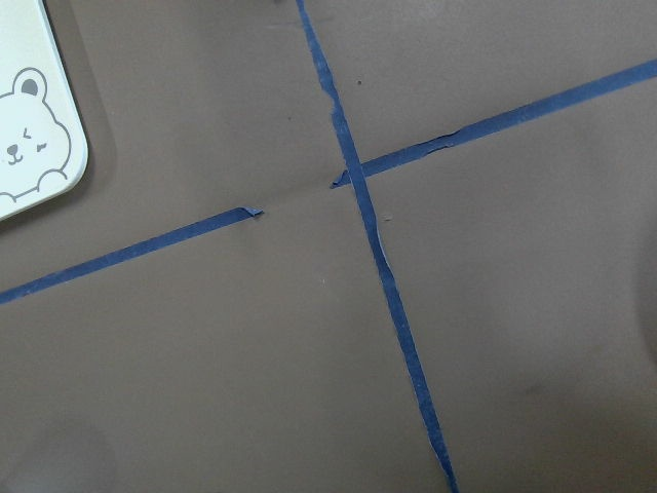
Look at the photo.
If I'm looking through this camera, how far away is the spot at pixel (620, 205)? roughly 11.4 inches
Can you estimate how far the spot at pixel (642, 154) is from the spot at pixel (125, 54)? roughly 14.4 inches
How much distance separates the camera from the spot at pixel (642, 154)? roughly 11.2 inches
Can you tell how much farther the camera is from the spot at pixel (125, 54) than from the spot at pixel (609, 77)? roughly 3.1 inches
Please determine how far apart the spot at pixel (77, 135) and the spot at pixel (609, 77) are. roughly 15.0 inches
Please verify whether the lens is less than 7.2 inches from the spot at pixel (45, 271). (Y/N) N
